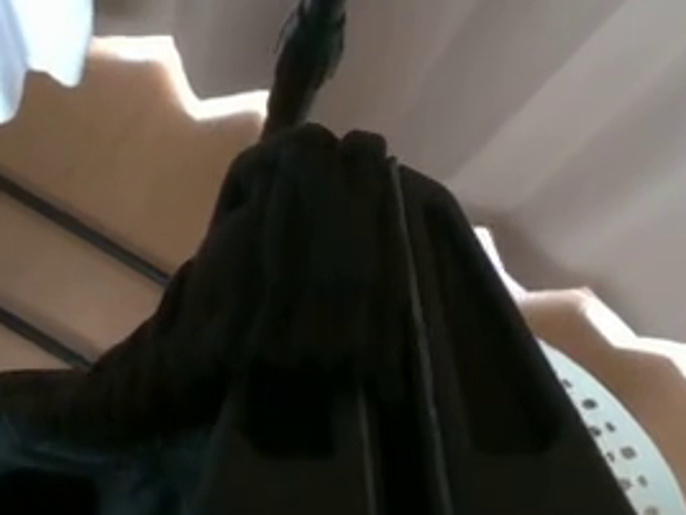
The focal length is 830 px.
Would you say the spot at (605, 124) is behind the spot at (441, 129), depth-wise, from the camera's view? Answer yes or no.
no

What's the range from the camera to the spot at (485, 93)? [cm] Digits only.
102

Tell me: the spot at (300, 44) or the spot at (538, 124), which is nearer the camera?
spot at (300, 44)

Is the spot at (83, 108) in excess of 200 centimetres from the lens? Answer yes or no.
no

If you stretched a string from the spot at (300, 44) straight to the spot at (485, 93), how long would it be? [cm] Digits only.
64

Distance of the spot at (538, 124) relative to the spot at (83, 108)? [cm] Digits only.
68

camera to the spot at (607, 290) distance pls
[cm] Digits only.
127

